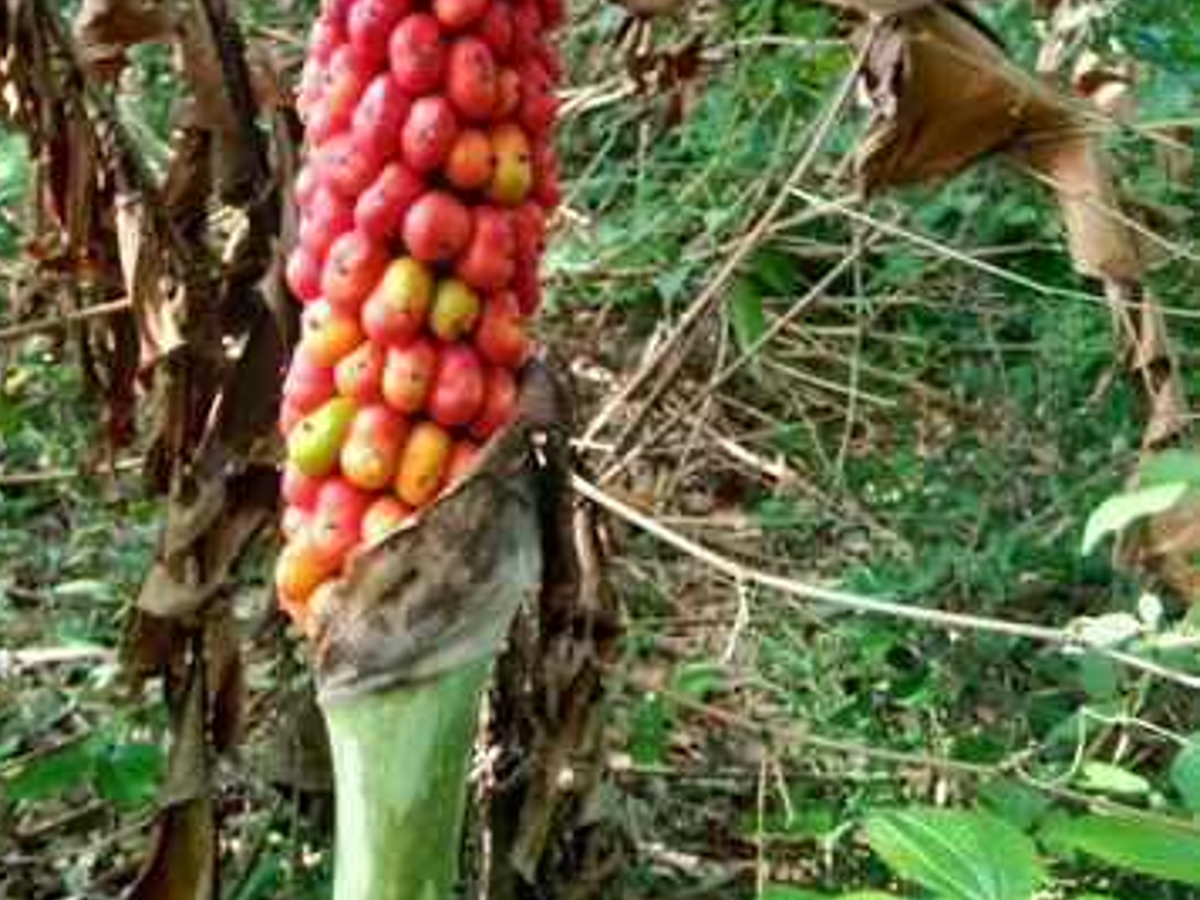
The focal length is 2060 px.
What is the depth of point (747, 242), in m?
0.863
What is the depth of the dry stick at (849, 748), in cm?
67.8
